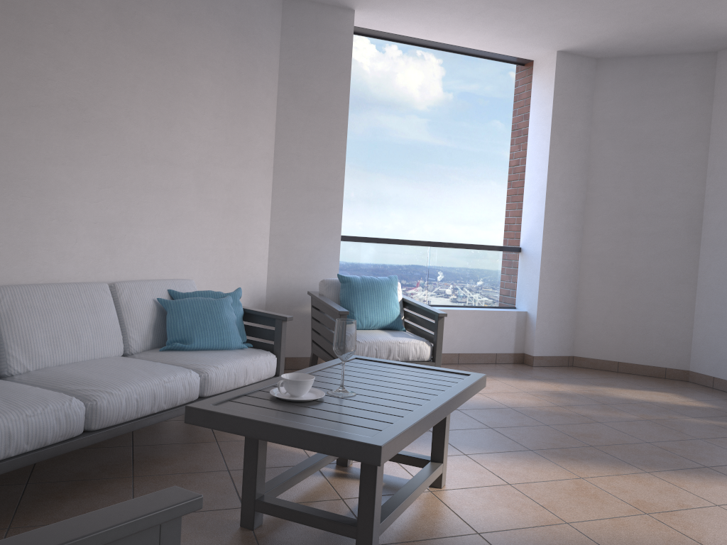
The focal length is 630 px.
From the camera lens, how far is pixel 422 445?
333cm

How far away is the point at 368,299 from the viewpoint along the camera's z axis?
4621mm

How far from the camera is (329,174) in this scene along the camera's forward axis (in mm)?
5049

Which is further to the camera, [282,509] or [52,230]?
[52,230]

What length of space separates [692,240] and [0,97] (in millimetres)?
5328

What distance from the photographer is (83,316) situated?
119 inches

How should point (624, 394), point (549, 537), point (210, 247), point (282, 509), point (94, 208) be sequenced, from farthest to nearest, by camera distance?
point (624, 394)
point (210, 247)
point (94, 208)
point (549, 537)
point (282, 509)

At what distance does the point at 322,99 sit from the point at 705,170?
3396mm

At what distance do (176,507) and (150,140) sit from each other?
3.05 meters

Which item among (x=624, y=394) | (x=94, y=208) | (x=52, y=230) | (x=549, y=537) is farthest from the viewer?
(x=624, y=394)

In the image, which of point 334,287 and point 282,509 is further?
point 334,287

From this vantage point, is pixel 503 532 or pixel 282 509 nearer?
pixel 282 509

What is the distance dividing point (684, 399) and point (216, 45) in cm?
430

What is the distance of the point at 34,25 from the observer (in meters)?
2.97

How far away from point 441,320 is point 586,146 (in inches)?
103

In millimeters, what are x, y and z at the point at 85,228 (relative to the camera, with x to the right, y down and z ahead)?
(-1467, -230, 3322)

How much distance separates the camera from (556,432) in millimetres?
3734

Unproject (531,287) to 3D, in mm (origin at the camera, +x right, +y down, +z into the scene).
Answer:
(1580, 137, 5924)

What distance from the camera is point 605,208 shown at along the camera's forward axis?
19.2ft

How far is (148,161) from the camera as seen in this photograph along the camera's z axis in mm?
3696

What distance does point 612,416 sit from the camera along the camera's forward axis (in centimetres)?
420

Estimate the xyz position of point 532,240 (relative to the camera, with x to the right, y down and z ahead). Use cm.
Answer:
(160, -30, 593)

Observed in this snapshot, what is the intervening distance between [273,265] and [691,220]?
12.1 ft
